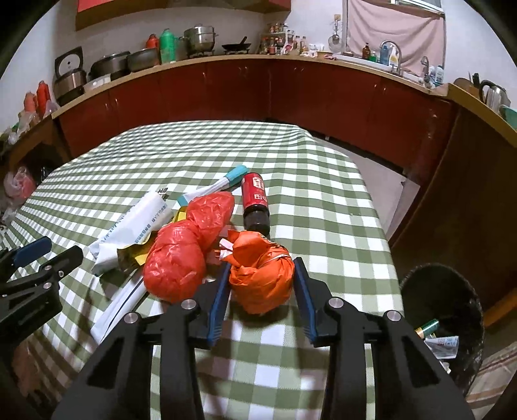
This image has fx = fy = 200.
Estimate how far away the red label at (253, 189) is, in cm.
19.1
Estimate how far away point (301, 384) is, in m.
0.09
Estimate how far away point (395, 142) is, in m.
1.22
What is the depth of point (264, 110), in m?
1.78
